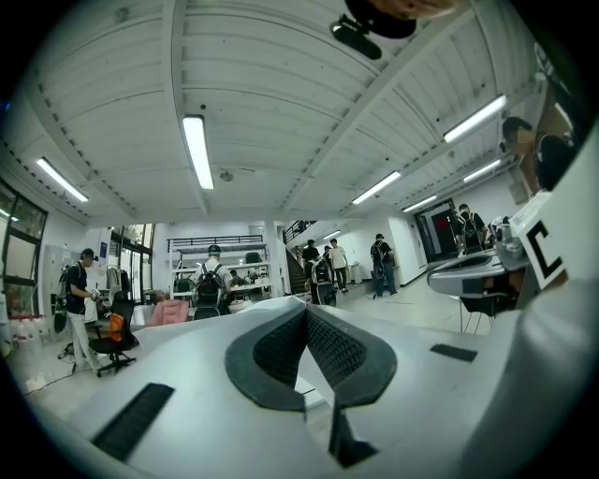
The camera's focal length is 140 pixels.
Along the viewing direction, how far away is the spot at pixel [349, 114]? 1.328 meters.
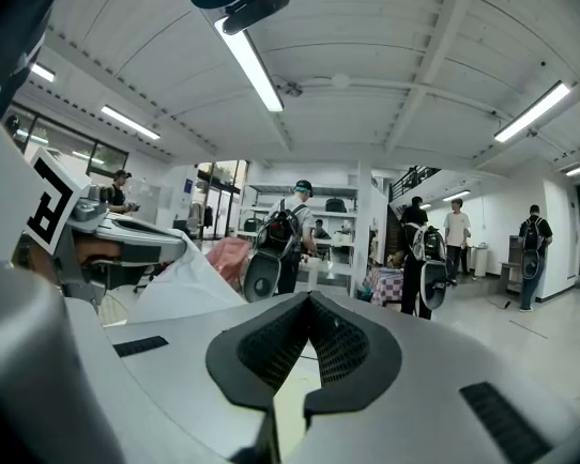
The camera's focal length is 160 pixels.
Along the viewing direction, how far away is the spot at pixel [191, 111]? 2.094 meters.
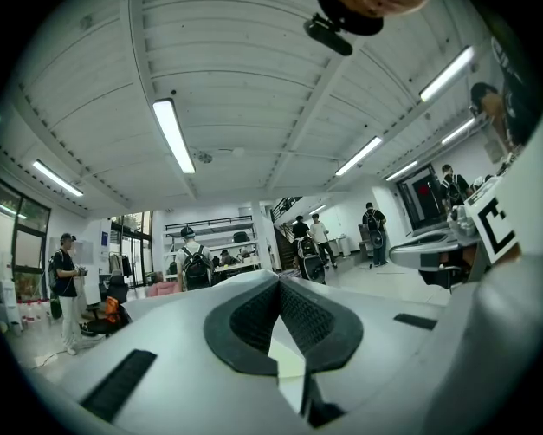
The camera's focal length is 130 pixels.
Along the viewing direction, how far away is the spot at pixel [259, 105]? 1.320 meters.
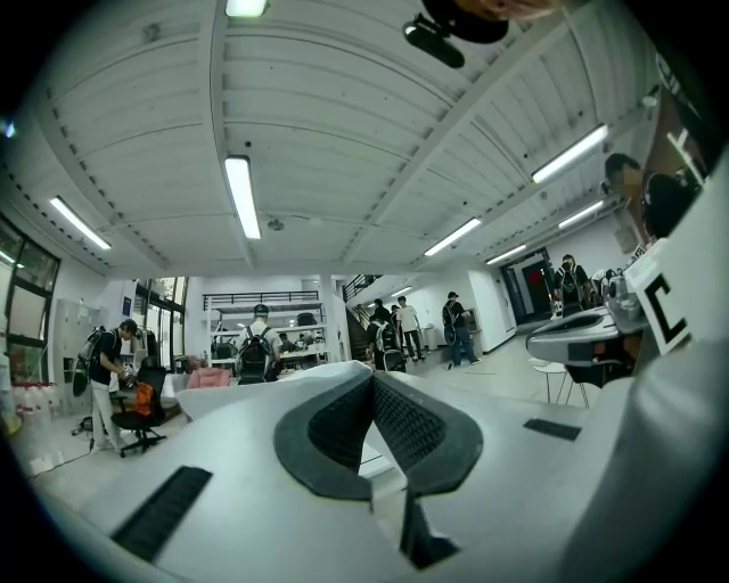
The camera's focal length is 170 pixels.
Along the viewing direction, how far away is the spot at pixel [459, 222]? 2.866 meters.
